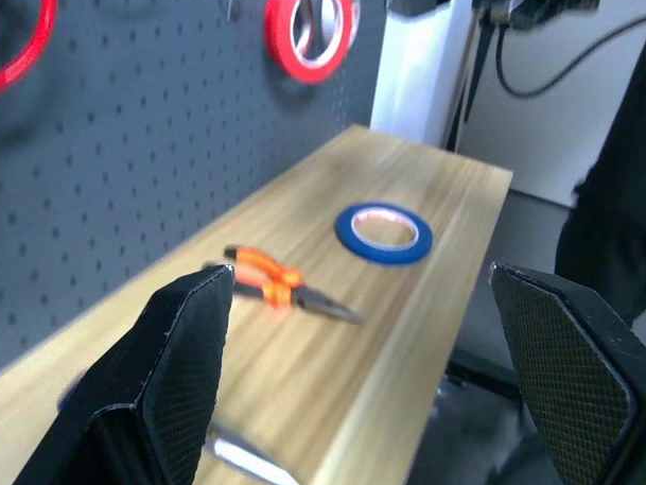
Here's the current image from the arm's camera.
**Tell me the depth offset from the spot at 110,24 to the spot at 285,263. Measure in centimeters. Just the number.**
14.7

**What's the camera's distance to the spot at 526,351? Measure in centimeters. Just the number.**
8.6

**How much deeper does the spot at 173,144 sit in the image than the spot at 82,198? Measure in centimeters. Just the number.**
6.0

**Check whether the distance from the camera to the spot at 355,396 exceeds 74 centimetres.**
no

